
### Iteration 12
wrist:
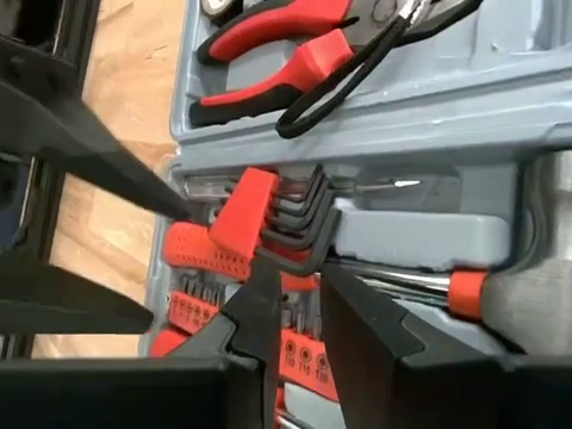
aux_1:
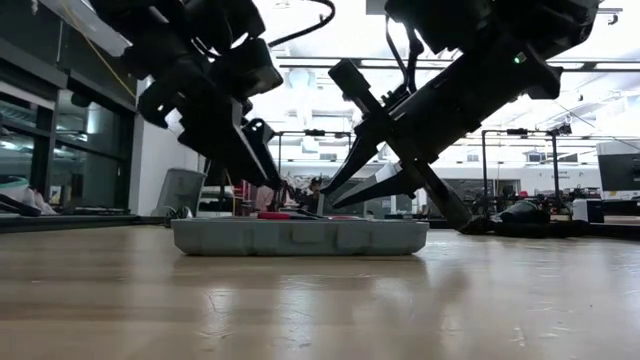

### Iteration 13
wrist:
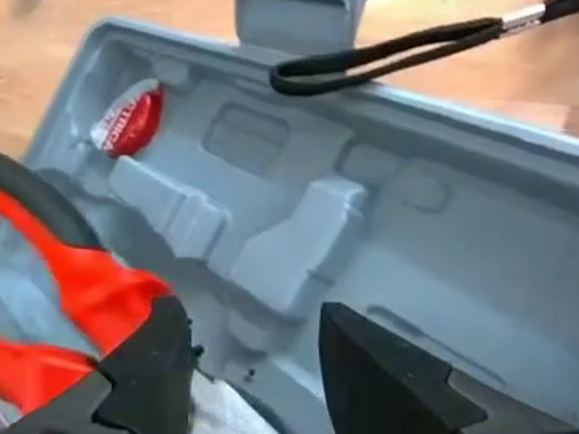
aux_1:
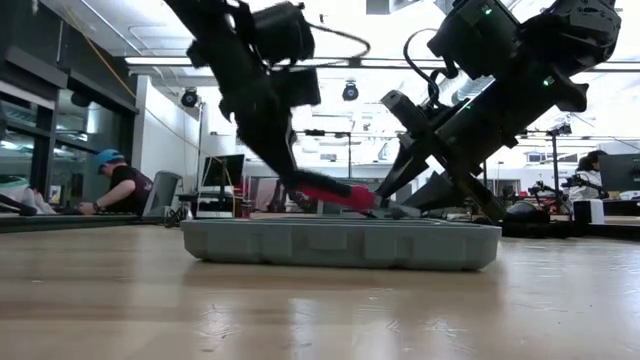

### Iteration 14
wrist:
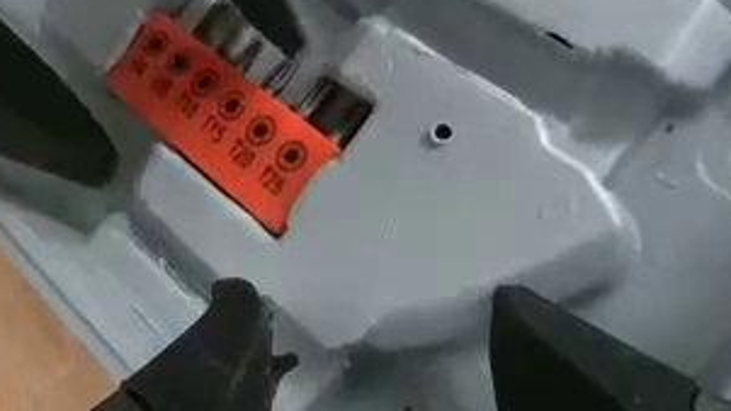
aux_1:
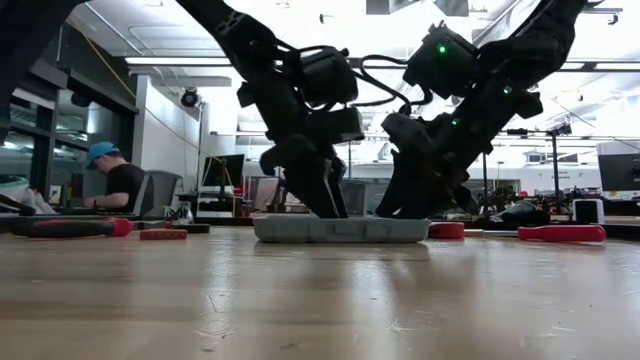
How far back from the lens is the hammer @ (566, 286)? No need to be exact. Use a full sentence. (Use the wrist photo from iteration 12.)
The camera sees the hammer @ (566, 286) at a depth of 9 cm.

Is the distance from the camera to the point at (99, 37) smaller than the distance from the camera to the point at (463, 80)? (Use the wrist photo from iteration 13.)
No

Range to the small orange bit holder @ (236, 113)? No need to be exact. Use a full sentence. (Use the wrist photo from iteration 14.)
The camera is separated from the small orange bit holder @ (236, 113) by 14 cm.

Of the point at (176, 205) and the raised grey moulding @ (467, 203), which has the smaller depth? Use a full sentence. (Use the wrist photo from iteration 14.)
Of the two, the point at (176, 205) and the raised grey moulding @ (467, 203), the one nearest the camera is the raised grey moulding @ (467, 203).

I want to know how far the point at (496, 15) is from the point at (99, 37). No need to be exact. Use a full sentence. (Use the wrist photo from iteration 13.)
From the point at (496, 15) to the point at (99, 37) it is 14 cm.

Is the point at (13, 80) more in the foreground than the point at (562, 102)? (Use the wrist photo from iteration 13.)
No

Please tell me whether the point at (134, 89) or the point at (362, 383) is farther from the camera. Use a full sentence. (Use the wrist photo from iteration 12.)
Of the point at (134, 89) and the point at (362, 383), the one with the larger depth is the point at (134, 89).

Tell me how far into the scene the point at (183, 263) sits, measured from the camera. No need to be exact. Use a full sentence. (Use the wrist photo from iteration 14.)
From where the picture was taken, the point at (183, 263) is about 14 cm away.

